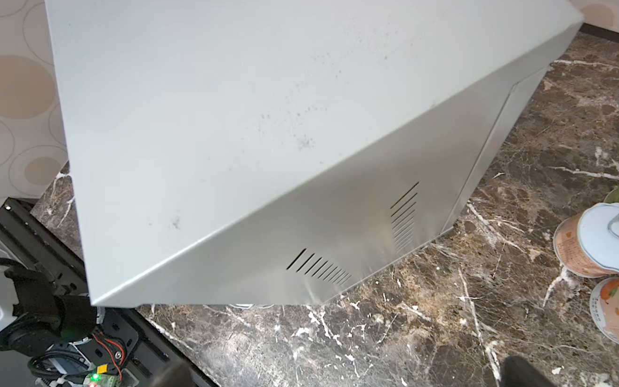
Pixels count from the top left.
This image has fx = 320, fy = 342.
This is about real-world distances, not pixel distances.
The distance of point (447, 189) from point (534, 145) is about 0.300m.
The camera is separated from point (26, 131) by 0.654m.
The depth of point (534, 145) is 0.423m.
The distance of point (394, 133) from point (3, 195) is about 0.821m.
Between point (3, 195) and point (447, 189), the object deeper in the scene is point (3, 195).
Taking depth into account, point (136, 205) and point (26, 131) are 0.697m apart.
